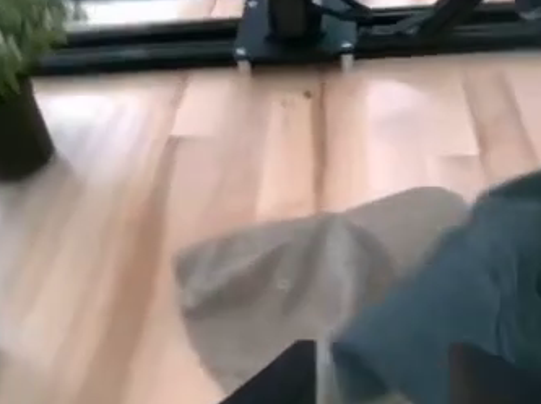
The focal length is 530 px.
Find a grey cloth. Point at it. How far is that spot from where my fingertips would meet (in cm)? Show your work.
Where the fingertips would meet: pixel (386, 368), depth ≈ 11.0 cm
Grey cloth: pixel (276, 281), depth ≈ 32.5 cm
Ahead = object depth - fingertip depth = 32.5 - 11.0 = 21.5 cm
Right of the fingertips ≈ -4.7 cm
Down from the fingertips ≈ -1.6 cm
Total distance = sqrt(ahead^2 + right^2 + down^2) = sqrt(21.5^2 + (-4.7)^2 + (-1.6)^2) = 22.1 cm
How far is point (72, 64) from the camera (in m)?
0.57
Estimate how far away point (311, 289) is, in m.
0.32
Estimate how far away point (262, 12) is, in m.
0.60
